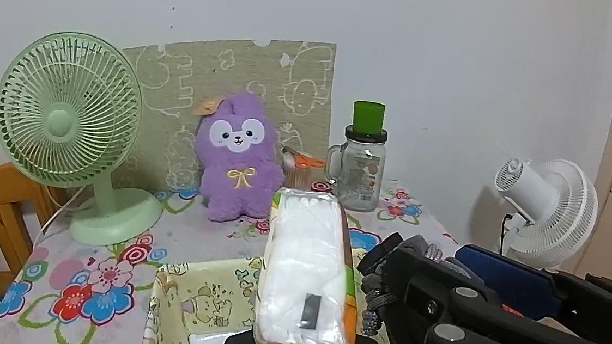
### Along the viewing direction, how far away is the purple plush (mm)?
523 millimetres

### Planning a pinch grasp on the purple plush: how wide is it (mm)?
123 millimetres

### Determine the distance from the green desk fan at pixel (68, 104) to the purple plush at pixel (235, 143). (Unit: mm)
270 millimetres

